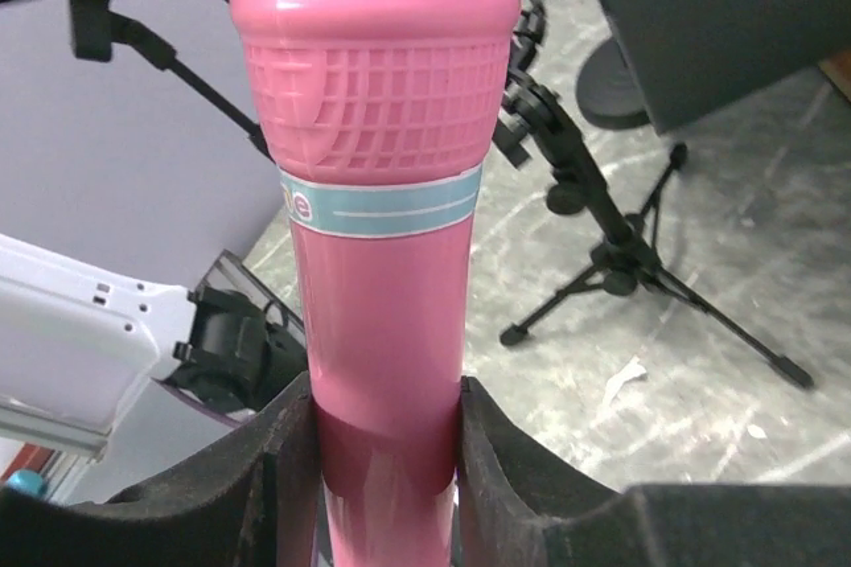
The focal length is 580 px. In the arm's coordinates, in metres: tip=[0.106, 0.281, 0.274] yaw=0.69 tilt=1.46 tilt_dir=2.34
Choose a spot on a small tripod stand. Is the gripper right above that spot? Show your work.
Small tripod stand: pixel (625, 267)
Spot straight below the gripper: (671, 545)
Gap right in the image ~ 0.022 m, after correcting for the viewing angle (in raw pixels, the point is left of the landing spot)
Gap up in the image ~ 0.153 m
Image right, in the arm's axes = (cos(yaw), sin(yaw)) = (cos(0.69), sin(0.69)) = (0.771, 0.637)
Image up, in the arm's axes = (-sin(yaw), cos(yaw)) = (-0.637, 0.771)
Move = gap right * image right + gap up * image up = 0.022 * (0.771, 0.637) + 0.153 * (-0.637, 0.771) = (-0.080, 0.132) m
Target = tip + move = (0.106, 0.281) + (-0.080, 0.132) = (0.026, 0.413) m
Length of the move = sqrt((-0.080)**2 + 0.132**2) = 0.154 m
Lined up (within 0.02 m)? 0.154 >= 0.02, so no
